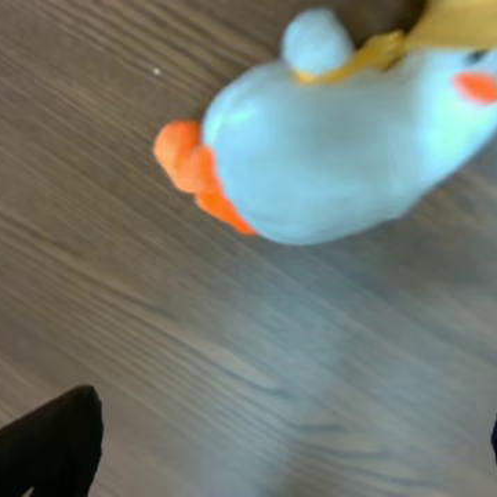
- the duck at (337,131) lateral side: right
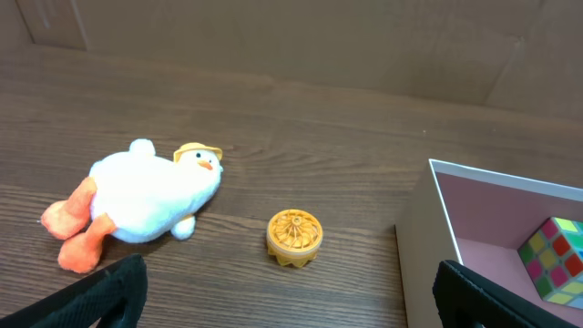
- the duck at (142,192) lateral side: left
